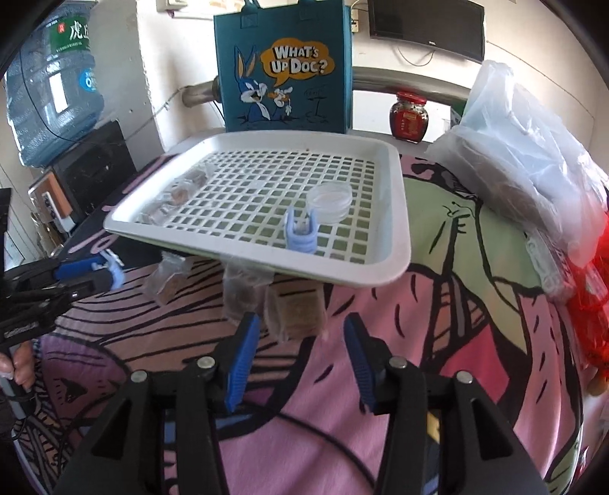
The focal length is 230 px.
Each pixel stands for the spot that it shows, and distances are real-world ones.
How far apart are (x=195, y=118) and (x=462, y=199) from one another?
660mm

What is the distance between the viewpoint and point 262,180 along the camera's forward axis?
0.868ft

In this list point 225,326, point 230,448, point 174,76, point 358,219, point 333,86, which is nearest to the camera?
point 230,448

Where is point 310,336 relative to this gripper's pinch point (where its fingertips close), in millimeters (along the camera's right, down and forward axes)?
(5, 14, 15)

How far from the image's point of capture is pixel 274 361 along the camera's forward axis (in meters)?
0.134

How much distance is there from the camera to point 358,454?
9.0 centimetres

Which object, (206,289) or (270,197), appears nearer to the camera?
(206,289)

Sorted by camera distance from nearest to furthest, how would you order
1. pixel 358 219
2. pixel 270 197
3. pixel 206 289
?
pixel 206 289
pixel 358 219
pixel 270 197

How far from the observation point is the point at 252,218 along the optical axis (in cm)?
21.3

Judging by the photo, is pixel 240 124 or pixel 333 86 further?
pixel 240 124

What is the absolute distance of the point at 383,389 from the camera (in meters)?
0.068

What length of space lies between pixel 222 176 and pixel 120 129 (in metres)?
0.393

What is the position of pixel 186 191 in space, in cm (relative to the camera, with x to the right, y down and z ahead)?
(-13.3, -7.6, 24.0)

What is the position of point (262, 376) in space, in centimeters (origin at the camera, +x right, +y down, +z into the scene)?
(-2.4, 7.2, 12.8)

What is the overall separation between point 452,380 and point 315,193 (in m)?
0.177

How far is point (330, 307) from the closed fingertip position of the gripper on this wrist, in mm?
36

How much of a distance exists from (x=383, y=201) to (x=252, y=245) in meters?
0.131

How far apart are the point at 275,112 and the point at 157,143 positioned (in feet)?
0.994

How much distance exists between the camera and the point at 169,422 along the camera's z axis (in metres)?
0.102

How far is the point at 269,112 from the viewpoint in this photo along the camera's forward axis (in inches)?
15.58

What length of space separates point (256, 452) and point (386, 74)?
1.955 feet

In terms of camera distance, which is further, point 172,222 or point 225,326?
point 172,222

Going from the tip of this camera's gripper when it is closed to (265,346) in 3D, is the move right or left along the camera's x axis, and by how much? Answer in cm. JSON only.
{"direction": "left", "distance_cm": 2.4}

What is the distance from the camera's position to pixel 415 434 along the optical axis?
4.3 cm

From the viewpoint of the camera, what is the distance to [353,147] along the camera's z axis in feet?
0.977

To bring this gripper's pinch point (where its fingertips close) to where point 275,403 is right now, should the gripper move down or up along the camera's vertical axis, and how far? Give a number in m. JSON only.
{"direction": "down", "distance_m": 0.048}

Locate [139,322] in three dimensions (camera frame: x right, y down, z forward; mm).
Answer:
(-133, 54, 153)
